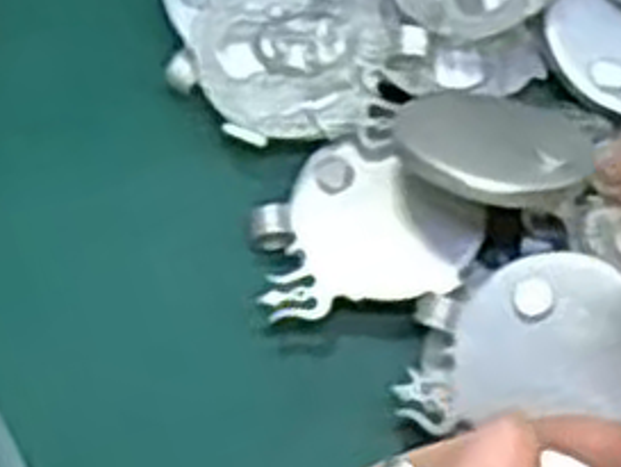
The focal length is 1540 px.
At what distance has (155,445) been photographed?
0.31 m

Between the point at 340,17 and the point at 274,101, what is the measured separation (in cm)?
2.2

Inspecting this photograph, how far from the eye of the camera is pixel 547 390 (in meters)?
0.29

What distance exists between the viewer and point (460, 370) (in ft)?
0.96

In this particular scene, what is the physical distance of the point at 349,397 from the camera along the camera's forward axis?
1.018ft

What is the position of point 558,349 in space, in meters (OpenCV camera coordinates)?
(0.046, 0.022, 0.287)

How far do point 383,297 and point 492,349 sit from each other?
0.03 m

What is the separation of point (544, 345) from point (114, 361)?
8.7 centimetres

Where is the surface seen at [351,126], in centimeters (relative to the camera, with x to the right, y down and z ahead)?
(0.8, -2.2, 31.4)

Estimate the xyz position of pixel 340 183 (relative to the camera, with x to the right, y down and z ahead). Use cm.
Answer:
(0.6, -1.0, 31.3)

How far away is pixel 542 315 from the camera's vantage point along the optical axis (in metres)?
0.29

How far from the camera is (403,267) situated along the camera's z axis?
30.6 cm

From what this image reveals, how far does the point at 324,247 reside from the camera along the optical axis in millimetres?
309

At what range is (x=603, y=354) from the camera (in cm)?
28.6

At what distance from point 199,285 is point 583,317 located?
0.08 metres

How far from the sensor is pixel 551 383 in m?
0.29

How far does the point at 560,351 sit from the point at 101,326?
94mm

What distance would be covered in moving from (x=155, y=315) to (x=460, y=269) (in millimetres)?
63
